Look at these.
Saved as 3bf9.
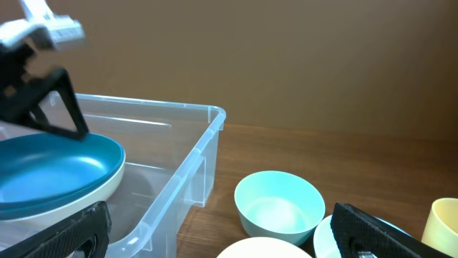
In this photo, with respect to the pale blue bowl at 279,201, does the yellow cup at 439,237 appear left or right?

right

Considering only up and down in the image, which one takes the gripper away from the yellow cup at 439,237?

up

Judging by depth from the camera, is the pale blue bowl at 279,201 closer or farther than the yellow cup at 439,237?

farther

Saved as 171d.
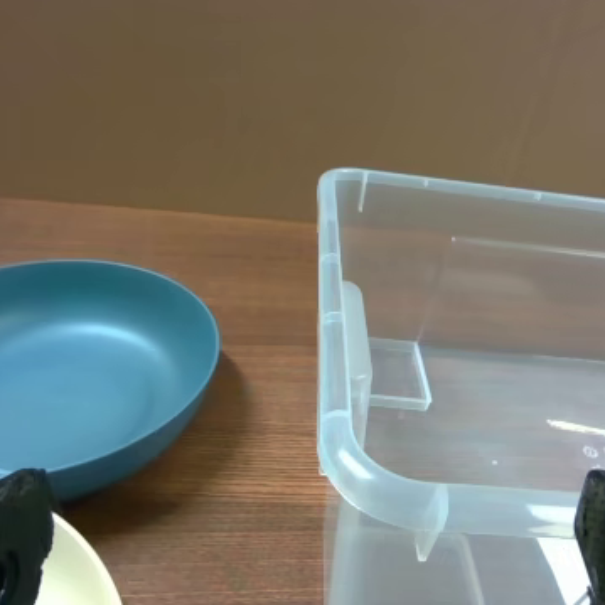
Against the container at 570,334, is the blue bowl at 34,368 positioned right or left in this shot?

left

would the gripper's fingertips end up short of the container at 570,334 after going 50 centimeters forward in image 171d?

no

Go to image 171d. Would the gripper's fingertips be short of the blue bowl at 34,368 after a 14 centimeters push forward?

yes

